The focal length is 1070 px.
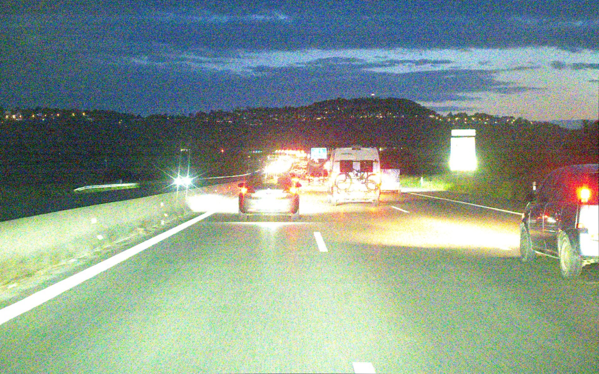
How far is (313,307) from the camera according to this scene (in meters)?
12.0

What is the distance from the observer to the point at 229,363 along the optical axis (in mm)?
8547

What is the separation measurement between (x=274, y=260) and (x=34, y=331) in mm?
8381

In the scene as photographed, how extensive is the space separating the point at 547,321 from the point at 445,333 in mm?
1445

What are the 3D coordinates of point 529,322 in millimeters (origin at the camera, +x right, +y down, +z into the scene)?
(2355, 1407, 10851)

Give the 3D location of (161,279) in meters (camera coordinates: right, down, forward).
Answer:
(-1.93, 1.37, 15.20)

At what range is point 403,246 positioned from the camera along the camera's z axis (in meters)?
21.5

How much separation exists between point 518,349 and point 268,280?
6.15 m

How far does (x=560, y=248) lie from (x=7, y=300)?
8.06 meters

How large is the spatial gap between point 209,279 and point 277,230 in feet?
38.5

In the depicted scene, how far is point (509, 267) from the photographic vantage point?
1704cm

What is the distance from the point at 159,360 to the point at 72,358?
708mm

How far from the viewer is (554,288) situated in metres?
14.1

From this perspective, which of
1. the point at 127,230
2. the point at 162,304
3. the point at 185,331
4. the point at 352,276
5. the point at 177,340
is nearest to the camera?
the point at 177,340

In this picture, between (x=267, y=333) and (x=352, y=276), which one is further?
(x=352, y=276)

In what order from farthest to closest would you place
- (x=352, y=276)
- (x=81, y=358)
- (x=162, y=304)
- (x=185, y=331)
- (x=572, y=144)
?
1. (x=572, y=144)
2. (x=352, y=276)
3. (x=162, y=304)
4. (x=185, y=331)
5. (x=81, y=358)

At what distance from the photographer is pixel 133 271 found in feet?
52.8

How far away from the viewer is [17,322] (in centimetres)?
1074

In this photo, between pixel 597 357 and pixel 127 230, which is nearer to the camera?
pixel 597 357

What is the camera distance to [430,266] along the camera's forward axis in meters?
17.3

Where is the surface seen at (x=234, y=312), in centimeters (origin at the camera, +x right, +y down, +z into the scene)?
(-68, 139, 1160)

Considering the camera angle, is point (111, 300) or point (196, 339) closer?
point (196, 339)

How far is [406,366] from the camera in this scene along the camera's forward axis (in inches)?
333
